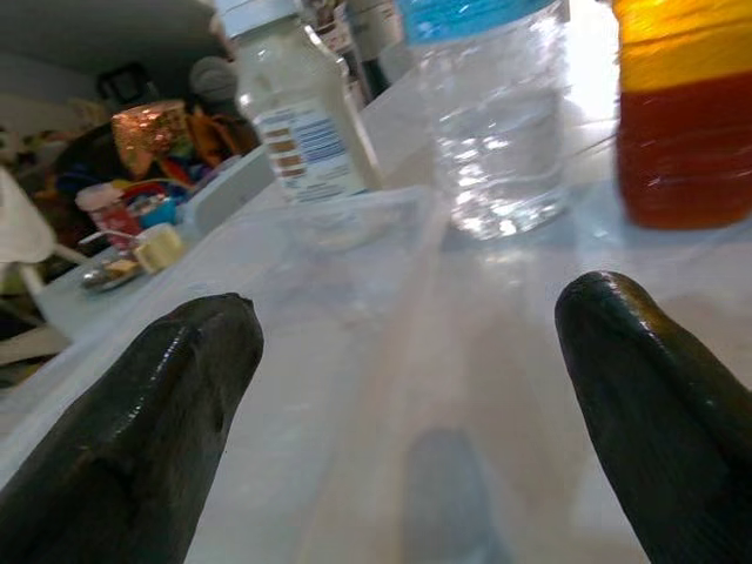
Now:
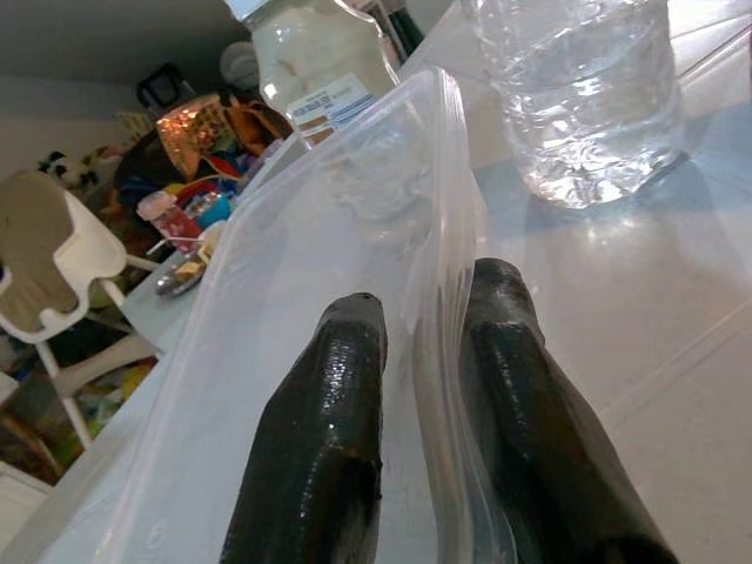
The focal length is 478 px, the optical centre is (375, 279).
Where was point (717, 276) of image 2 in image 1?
hidden
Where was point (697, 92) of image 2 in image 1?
[584, 167]
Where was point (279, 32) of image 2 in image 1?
[261, 53]
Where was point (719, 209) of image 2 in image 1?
[580, 251]
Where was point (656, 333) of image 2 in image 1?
[519, 331]
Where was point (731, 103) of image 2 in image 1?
[604, 180]
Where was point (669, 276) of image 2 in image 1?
[536, 294]
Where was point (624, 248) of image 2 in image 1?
[510, 272]
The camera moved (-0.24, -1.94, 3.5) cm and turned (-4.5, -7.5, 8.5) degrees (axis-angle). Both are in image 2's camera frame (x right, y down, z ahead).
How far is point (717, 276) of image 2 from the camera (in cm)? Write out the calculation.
In image 1: hidden, so can't triangulate
Depth ≈ 13.9 cm
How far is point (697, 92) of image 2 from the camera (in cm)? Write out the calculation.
In image 1: (584, 167)
Lens distortion: small
Without the rotation = (584, 167) rotated by (4.5, 7.5, -8.5) degrees = (646, 80)
Shift in x = 646 - 697 = -51 px
Pixels from centre = 646 - 375 = 271 px
Depth = (focal length * move right - pixels from centre * move ahead) / shift = (478 * (-0.24) - 271 * 3.5) / (-51) = (-114.72 - 948.5) / (-51) = -1063.22 / (-51) = 20.8 cm
